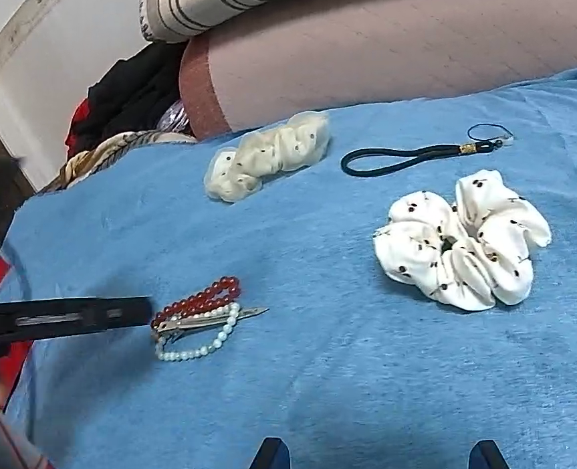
1. Where in the image do you see a cream scrunchie, and how far from the camera (in inches)?
[269, 153], 15.3in
